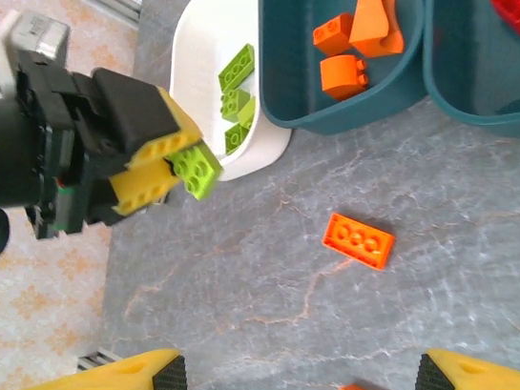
For an observer opposite the camera and looking at it, does the red lego @ (517,16) appear to the right of the orange lego @ (354,238)?
(A) no
(B) yes
(A)
If the red lego @ (517,16) tows the orange lego @ (354,238) behind it, which way is the pair heading in the image, right or left?
(A) right
(B) left
(A)
